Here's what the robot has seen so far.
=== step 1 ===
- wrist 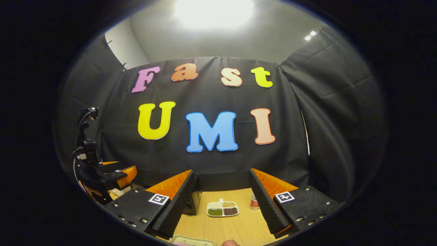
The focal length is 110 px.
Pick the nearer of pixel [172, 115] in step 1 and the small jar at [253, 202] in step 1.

The small jar at [253, 202] in step 1

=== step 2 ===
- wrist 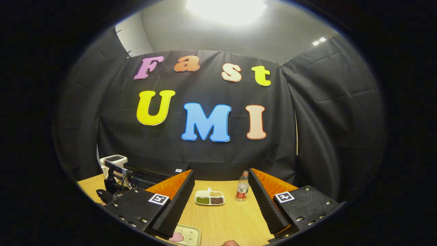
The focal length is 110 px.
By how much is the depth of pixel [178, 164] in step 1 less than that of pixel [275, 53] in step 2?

17.7 inches

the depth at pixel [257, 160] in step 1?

27.0 inches

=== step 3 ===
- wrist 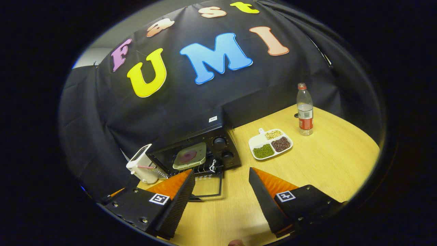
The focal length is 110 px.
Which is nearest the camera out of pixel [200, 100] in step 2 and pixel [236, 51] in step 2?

Pixel [200, 100] in step 2

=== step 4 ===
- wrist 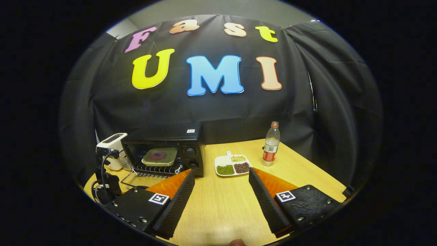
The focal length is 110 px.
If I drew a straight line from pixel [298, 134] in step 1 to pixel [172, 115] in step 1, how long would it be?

39.2 inches

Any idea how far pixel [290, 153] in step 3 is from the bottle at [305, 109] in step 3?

7.1 inches

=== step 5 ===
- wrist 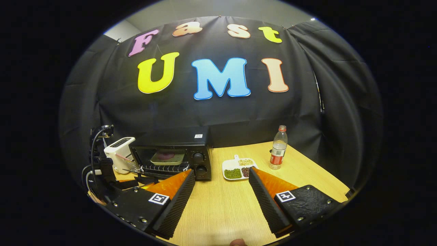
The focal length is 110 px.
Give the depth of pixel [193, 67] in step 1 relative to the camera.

33.8 inches

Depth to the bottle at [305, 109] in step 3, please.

11.3 inches

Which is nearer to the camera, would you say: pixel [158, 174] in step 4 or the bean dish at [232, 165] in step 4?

Pixel [158, 174] in step 4

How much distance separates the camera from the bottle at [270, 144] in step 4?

15.9 inches

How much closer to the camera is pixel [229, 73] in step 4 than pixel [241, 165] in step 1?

3.6 inches

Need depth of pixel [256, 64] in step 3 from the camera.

18.7 inches

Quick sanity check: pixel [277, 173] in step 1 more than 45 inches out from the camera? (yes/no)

No

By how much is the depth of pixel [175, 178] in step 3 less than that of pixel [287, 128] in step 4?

23.5 inches

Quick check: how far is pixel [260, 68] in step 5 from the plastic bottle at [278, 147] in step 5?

21.9 inches

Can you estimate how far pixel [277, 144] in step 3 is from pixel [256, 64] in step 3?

18.0 inches

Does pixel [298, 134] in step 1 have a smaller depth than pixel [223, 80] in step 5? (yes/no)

No

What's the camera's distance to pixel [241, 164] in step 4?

17.5 inches

